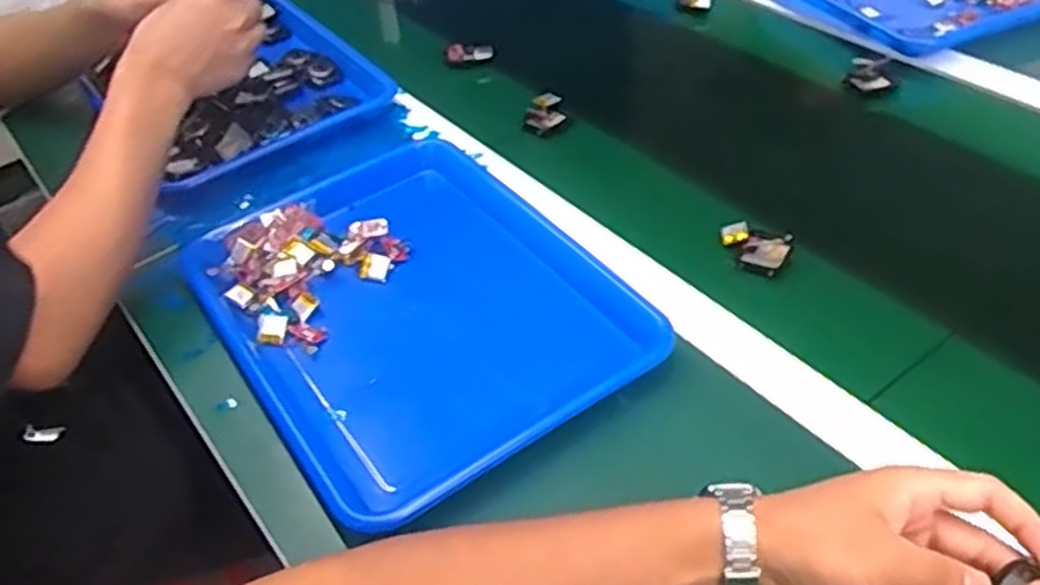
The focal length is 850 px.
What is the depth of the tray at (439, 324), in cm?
63.0
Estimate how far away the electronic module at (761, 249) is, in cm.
65.5
